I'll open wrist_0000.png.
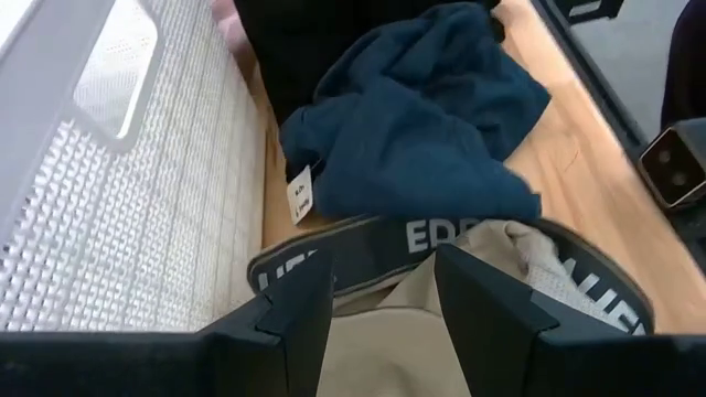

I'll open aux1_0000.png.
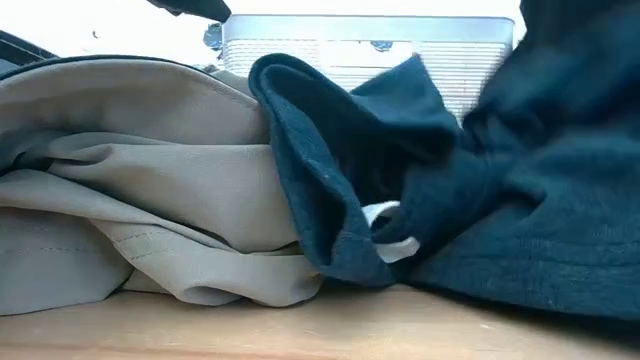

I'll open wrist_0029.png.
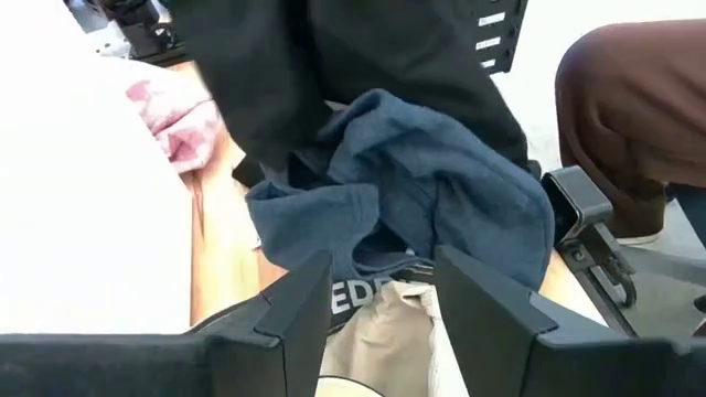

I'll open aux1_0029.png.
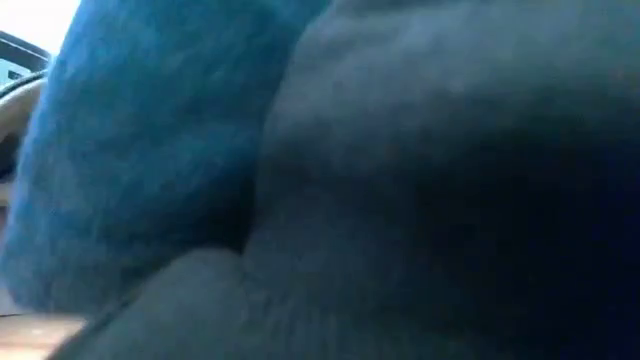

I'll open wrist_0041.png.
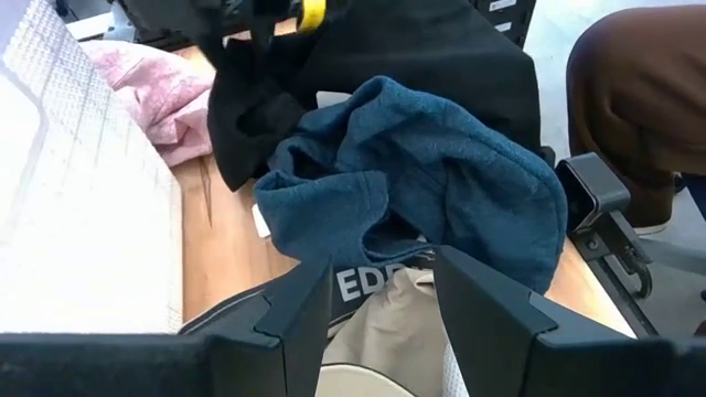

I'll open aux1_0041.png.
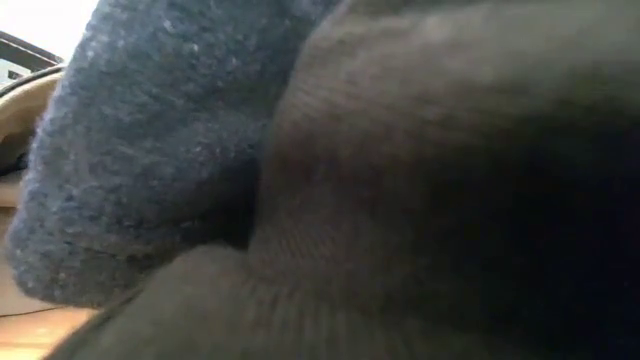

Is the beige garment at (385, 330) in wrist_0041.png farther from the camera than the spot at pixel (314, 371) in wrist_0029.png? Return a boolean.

True

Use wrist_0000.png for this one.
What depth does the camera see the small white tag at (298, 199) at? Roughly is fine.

0.28 meters.

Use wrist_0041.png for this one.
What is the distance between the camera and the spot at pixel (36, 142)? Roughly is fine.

0.18 meters.

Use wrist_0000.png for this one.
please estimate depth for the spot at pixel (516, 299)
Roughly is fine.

0.07 meters.

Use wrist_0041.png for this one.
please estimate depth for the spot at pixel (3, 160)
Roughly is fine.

0.16 meters.

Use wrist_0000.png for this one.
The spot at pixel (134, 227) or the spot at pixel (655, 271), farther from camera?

The spot at pixel (655, 271).

